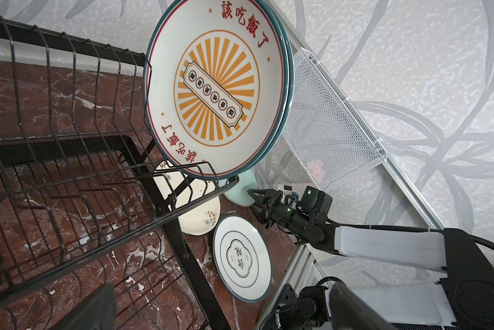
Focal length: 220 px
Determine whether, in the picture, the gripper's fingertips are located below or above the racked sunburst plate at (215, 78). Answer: Below.
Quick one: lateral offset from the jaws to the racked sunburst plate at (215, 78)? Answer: Left: 0.7 cm.
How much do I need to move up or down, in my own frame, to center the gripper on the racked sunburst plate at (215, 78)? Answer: Up: 6.6 cm.
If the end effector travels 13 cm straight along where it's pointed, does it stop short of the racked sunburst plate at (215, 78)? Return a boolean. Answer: True
